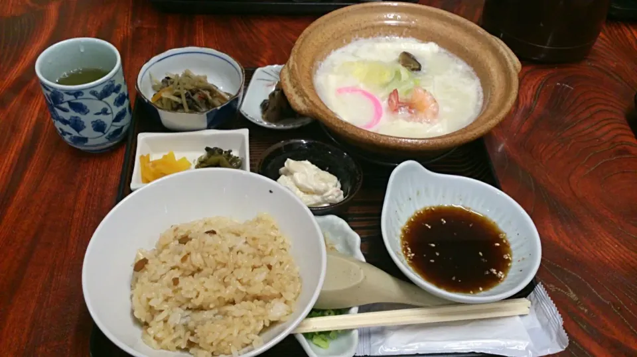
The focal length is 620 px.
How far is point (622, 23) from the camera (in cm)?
68.8
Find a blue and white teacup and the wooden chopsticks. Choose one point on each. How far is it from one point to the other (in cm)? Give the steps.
Blue and white teacup: at (87, 101), depth ≈ 44.4 cm
Wooden chopsticks: at (417, 316), depth ≈ 38.9 cm
Difference across the image ≈ 26.6 cm
Depth difference = 44.4 − 38.9 = 5.5 cm
Distance = √(difference across the image² + depth difference²) = √(26.6² + 5.5²) = 27.2 cm
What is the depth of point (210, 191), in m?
0.417
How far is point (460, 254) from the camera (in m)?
0.428
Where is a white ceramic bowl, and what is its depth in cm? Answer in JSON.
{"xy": [471, 197], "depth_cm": 45.6}
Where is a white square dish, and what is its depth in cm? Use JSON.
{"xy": [189, 148], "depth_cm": 48.9}
